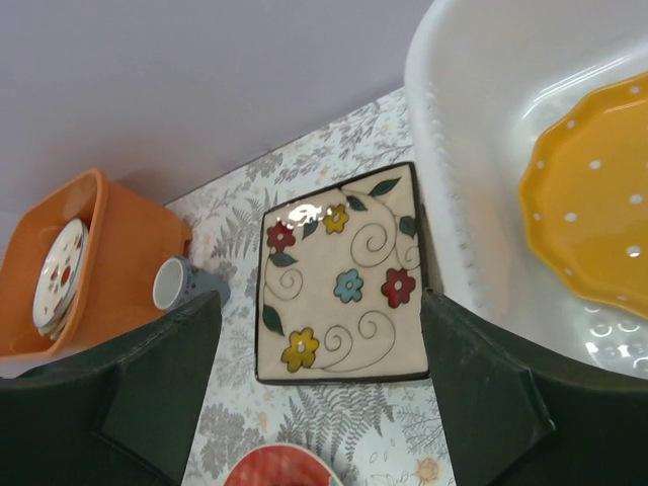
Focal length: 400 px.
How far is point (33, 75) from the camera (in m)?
0.47
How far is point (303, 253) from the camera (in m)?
0.46
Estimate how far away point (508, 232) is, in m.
0.34
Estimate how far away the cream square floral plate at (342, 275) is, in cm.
42.4
